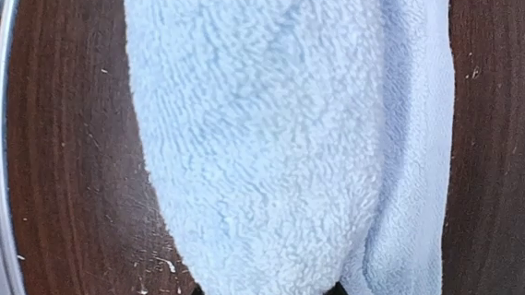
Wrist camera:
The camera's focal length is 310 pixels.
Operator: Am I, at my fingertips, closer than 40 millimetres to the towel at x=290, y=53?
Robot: Nope.
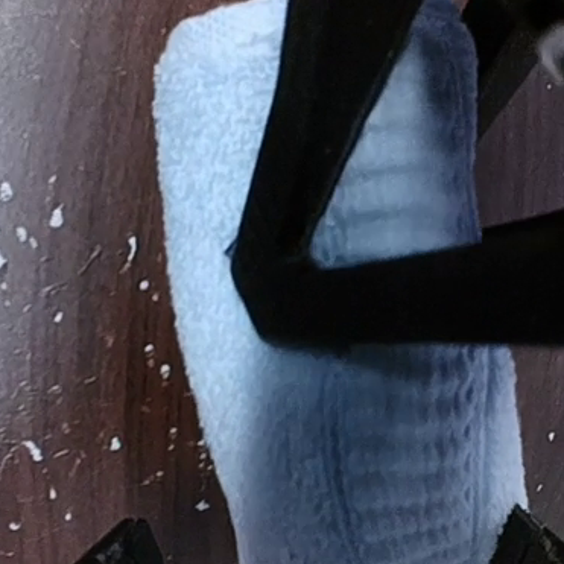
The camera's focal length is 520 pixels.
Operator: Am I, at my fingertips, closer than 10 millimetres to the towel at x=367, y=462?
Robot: Nope.
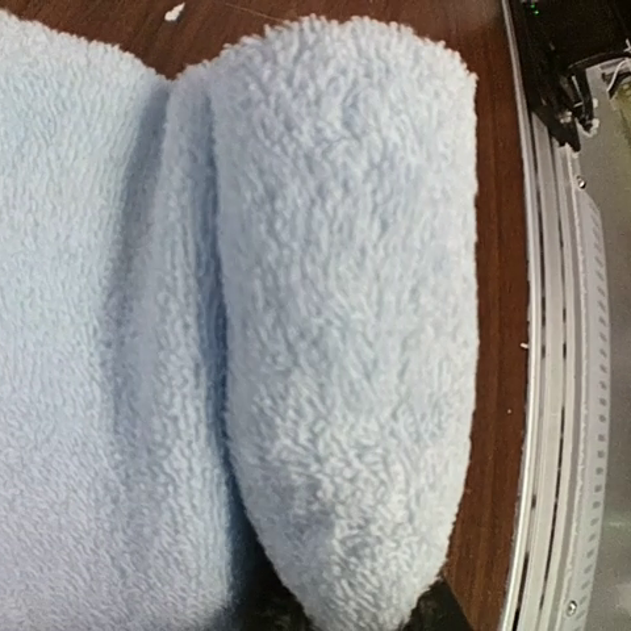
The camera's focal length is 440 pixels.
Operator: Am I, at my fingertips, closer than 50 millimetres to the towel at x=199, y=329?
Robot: Nope.
